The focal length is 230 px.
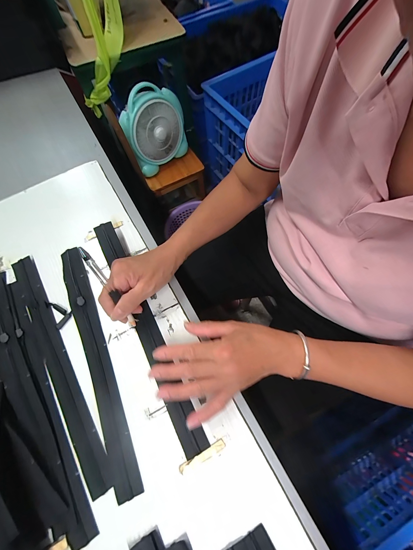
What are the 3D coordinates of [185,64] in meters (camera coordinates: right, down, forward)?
(-0.098, -0.977, 1.059)

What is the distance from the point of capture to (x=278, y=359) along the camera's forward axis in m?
0.28

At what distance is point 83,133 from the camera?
1.783ft

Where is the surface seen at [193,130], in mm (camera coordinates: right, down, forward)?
(-55, -594, 934)

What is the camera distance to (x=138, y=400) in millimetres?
295

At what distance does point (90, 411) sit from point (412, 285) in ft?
1.29

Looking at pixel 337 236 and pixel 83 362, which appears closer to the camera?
pixel 337 236

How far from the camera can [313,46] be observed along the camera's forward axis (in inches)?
7.56

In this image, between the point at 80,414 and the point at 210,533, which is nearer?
the point at 210,533

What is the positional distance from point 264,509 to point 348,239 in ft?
1.05

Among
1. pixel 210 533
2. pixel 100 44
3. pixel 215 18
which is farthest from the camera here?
pixel 215 18

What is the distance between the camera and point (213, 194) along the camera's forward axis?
15.62 inches

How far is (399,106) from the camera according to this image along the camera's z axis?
16.8 cm

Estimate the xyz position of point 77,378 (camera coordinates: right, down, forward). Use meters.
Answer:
(-0.175, 0.141, 0.309)

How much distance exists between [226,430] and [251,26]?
5.883 feet

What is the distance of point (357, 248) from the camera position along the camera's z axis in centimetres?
27.0

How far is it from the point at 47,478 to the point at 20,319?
0.687 ft

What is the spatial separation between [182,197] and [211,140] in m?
0.43

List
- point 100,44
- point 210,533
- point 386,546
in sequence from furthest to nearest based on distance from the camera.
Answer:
point 100,44, point 386,546, point 210,533

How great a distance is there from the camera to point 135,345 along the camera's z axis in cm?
32.6

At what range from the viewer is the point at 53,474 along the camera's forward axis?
0.874 feet

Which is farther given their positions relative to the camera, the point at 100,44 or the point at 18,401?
the point at 100,44

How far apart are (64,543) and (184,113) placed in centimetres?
106.2
